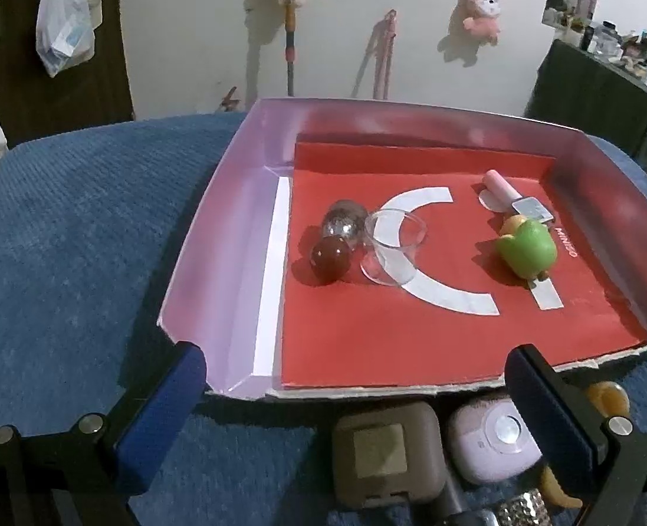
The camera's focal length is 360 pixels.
Find out if the surface at [167, 387] is farther than 5 cm from the camera
Write 1 for yes and 0 for no.
Answer:
1
In terms of depth, which comes first from the camera: the surface at [83, 371] or the surface at [61, 149]?
Answer:
Of the surface at [83, 371] and the surface at [61, 149], the shallower in depth is the surface at [83, 371].
Tell me the distance between the camera and the surface at [449, 483].
Answer:
The distance between the lens and the surface at [449, 483] is 13.3 cm.
How far away from the viewer does the surface at [429, 94] sit?
Answer:
Judging by eye, the surface at [429, 94] is 138.0 cm from the camera.
If I'm looking through this camera, how far away is the surface at [437, 347]?
Answer:
The surface at [437, 347] appears at a camera distance of 19.7 cm.
